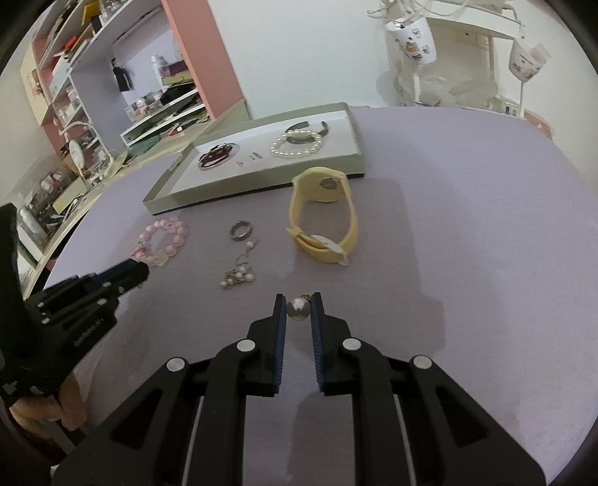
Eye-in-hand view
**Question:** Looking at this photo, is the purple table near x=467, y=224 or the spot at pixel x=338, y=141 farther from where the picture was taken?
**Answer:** spot at pixel x=338, y=141

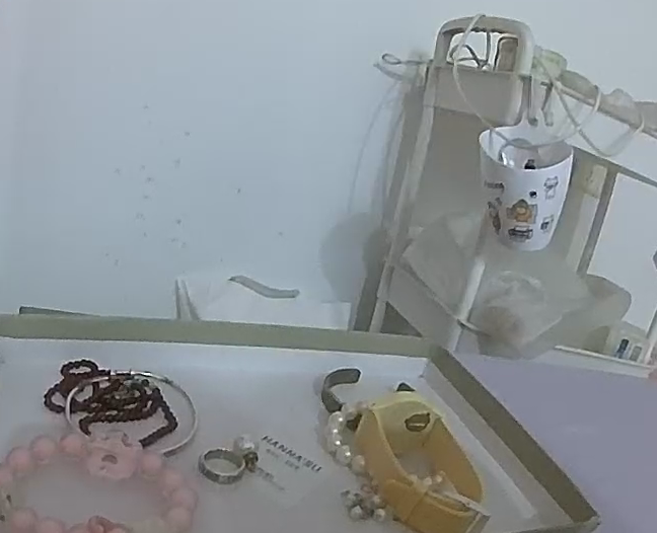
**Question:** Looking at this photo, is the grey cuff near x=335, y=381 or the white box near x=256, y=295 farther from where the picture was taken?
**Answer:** white box

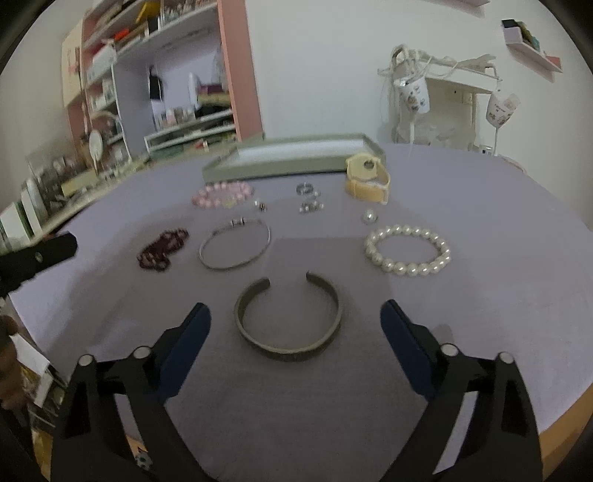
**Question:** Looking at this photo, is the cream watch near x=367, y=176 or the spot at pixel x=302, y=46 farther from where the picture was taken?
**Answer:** spot at pixel x=302, y=46

